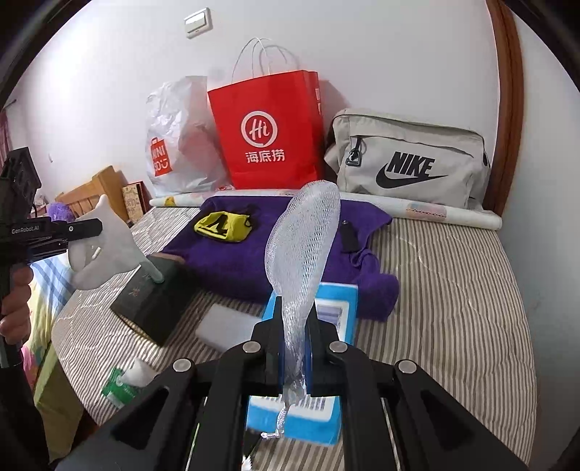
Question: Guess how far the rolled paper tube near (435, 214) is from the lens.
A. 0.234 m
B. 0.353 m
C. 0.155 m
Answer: B. 0.353 m

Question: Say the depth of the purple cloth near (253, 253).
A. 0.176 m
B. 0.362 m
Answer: B. 0.362 m

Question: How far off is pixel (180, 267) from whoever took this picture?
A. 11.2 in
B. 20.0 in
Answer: A. 11.2 in

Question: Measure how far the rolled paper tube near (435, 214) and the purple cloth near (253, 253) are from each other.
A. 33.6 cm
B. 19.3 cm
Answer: A. 33.6 cm

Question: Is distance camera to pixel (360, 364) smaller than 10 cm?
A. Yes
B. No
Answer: A. Yes

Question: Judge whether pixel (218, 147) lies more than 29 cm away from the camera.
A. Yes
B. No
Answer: A. Yes

